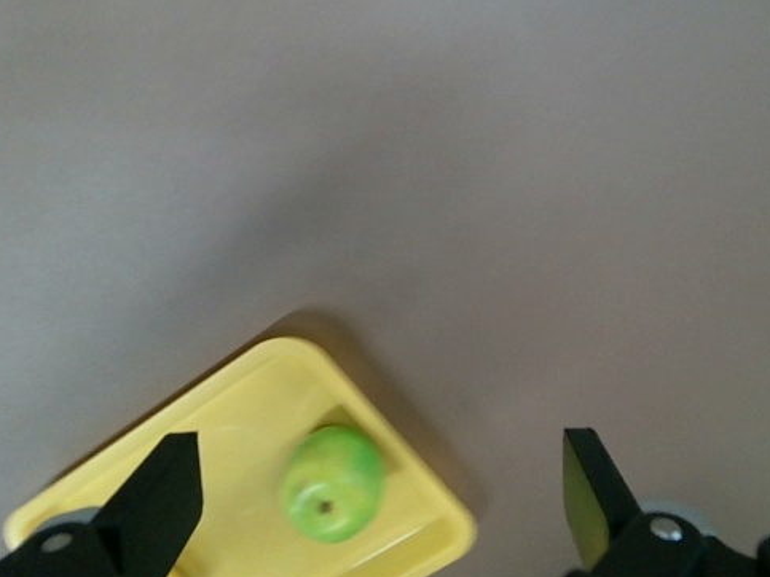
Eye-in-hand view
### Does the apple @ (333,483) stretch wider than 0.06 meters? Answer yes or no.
Yes.

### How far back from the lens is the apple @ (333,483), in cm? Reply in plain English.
The apple @ (333,483) is at a depth of 46.8 centimeters.

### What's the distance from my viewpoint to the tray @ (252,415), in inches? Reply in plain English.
Seen from the camera, the tray @ (252,415) lies at a depth of 20.4 inches.

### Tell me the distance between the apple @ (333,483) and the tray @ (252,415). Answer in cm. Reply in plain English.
From the apple @ (333,483) to the tray @ (252,415) it is 9.8 centimeters.

